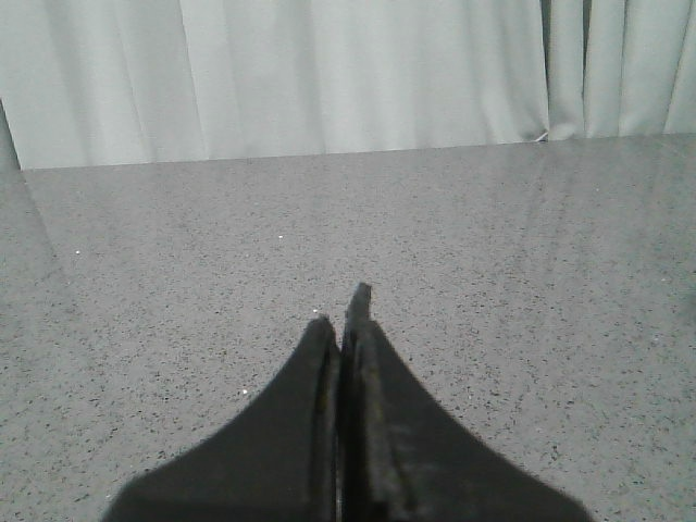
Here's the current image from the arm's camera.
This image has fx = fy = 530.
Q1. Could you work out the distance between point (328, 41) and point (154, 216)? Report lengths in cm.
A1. 34.9 cm

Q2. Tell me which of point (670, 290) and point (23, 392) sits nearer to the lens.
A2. Point (23, 392)

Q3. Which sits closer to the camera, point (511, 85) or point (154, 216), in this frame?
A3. Point (154, 216)

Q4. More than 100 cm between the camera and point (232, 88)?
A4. Nope

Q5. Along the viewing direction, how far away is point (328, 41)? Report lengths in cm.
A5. 76.9 cm

